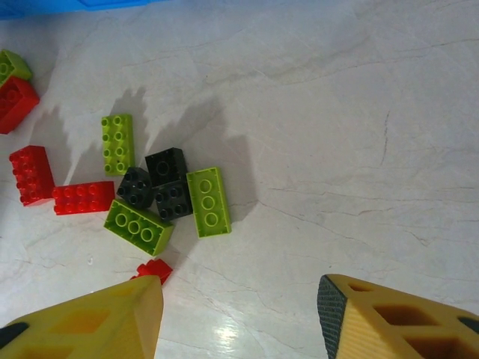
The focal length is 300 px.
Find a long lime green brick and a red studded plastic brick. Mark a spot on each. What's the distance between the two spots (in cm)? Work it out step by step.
Long lime green brick: at (137, 226), depth ≈ 29.8 cm
Red studded plastic brick: at (32, 172), depth ≈ 32.6 cm
Difference in the image plane ≈ 13.9 cm
Depth difference = 32.6 - 29.8 = 2.8 cm
Total distance = √(difference in the image plane² + depth difference²) = √(13.9² + 2.8²) = 14.2 cm
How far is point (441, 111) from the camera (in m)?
0.238
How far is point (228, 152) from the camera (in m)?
0.286
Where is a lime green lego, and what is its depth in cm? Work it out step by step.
Position in the image: (117, 126)
Opposite edges: (116, 114), (120, 174)
Apparent size = √((120 - 116)² + (174 - 114)²) = 60 px
Real size ≈ 6.3 cm
Distance = focal length · real size / apparent size = 300 · 6.3 / 60 = 31.5 cm
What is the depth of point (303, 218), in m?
0.268
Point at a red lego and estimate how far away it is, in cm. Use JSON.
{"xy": [19, 97], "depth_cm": 33.1}
